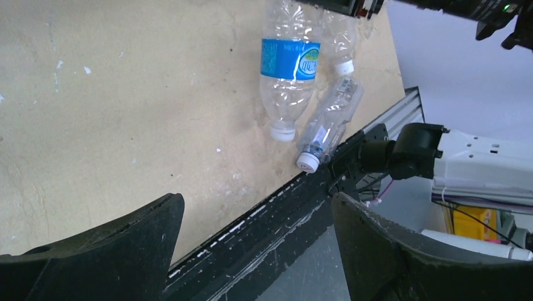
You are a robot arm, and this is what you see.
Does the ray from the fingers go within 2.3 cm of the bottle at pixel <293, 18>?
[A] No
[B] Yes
[A]
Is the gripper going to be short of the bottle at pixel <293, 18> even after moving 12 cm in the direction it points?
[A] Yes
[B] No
[A]
